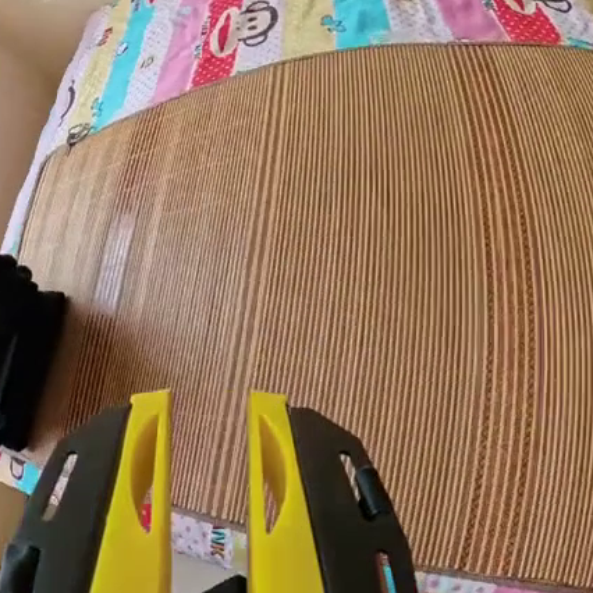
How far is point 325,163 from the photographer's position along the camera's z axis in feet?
2.429

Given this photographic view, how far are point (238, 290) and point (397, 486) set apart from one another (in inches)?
16.63

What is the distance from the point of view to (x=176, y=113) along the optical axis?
989 mm

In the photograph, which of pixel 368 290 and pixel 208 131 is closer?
pixel 368 290

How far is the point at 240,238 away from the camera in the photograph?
29.36 inches

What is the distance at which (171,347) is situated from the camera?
2.338ft

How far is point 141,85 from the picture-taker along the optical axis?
113.8cm

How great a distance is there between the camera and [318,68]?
854mm

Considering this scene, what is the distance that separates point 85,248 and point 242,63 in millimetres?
644

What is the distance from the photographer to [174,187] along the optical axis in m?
0.876

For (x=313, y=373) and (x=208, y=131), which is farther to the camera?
(x=208, y=131)

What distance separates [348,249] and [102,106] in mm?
1079

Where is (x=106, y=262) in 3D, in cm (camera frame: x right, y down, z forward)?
(-45.1, -10.1, 87.8)

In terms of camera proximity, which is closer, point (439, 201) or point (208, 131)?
point (439, 201)

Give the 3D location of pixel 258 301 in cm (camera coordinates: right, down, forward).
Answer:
(-6.6, 0.8, 68.0)

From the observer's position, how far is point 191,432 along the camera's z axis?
632 millimetres

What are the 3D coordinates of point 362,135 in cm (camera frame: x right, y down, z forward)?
(13.3, -30.6, 73.5)

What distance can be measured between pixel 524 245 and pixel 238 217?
0.501m

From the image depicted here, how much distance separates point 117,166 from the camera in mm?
1008

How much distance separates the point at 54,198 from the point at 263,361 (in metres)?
0.951

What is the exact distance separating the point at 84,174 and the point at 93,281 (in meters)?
0.425
